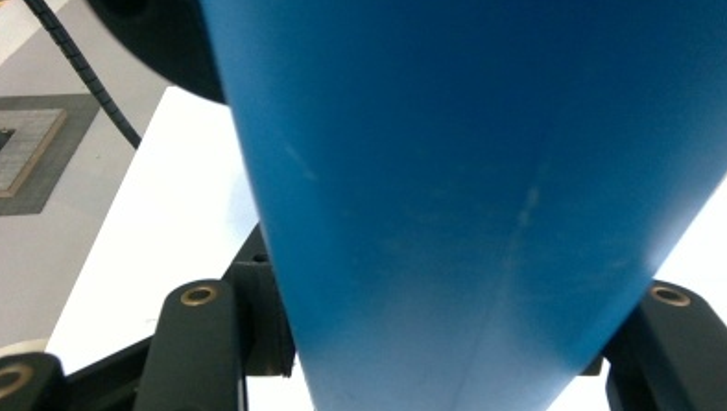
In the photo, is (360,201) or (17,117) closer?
(360,201)

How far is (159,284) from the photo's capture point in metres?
0.279

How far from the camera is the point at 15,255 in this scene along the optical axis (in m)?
0.494

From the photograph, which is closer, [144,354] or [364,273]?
[364,273]

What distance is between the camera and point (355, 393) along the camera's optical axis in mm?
74

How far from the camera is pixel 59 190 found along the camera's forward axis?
564mm

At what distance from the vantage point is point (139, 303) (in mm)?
270

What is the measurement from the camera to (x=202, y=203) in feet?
1.073

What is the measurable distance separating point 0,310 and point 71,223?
0.401 ft

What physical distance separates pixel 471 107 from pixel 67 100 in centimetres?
86.1

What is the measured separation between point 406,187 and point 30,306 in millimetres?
572

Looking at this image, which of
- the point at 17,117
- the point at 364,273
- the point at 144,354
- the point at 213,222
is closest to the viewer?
the point at 364,273

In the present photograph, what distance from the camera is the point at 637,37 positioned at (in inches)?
1.16

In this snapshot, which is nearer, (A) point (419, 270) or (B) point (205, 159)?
(A) point (419, 270)

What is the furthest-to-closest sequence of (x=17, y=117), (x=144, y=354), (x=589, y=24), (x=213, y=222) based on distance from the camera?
(x=17, y=117) > (x=213, y=222) > (x=144, y=354) > (x=589, y=24)

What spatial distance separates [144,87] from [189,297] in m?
0.797

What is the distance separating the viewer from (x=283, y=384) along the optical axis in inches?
9.39

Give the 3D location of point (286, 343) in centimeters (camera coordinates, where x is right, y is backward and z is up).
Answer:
(-1.6, -8.3, -2.8)

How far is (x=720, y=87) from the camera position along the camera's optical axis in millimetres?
33

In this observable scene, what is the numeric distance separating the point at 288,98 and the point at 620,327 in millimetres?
71

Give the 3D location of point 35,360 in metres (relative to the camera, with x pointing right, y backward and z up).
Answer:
(-0.049, -0.061, -0.023)

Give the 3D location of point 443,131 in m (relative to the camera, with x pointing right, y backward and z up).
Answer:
(0.007, -0.036, 0.007)
